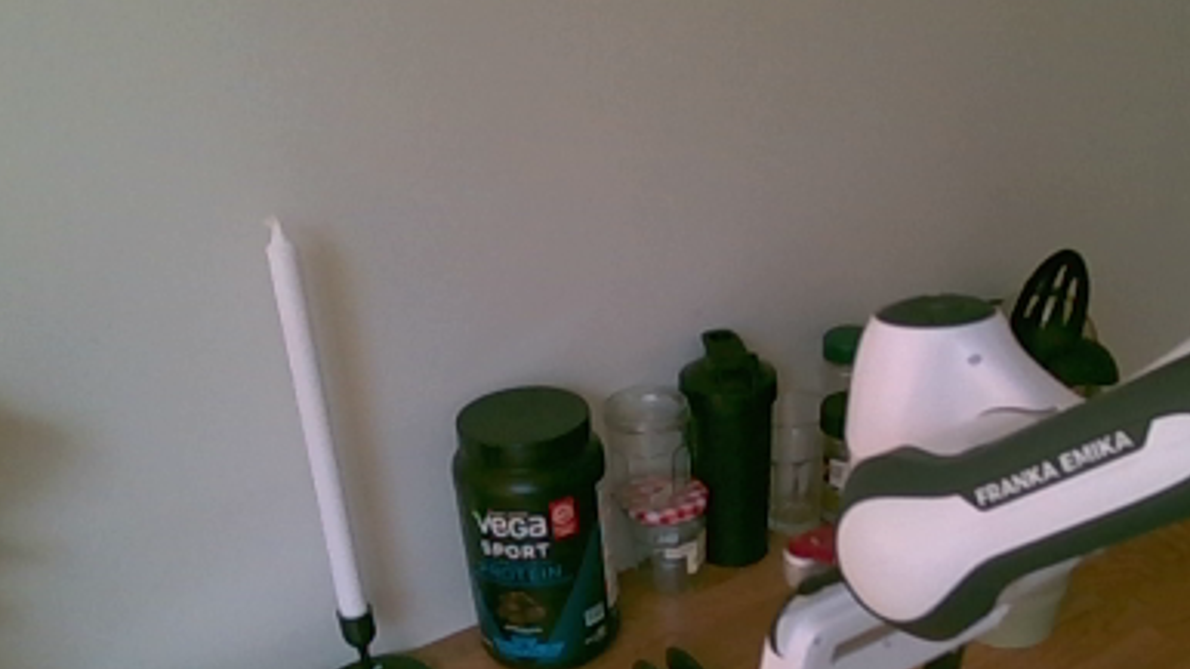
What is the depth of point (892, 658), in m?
0.79
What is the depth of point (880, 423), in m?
0.69
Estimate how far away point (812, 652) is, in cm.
73.7
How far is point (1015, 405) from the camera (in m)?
0.65
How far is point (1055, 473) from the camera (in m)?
0.53
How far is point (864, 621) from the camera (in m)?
0.76
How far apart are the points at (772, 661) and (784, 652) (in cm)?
1.5
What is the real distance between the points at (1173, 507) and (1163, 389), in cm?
4.8
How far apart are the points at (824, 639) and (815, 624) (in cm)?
1.4
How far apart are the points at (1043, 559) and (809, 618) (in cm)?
21.4
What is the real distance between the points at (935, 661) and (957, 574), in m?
0.28
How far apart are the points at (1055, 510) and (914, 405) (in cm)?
16.0
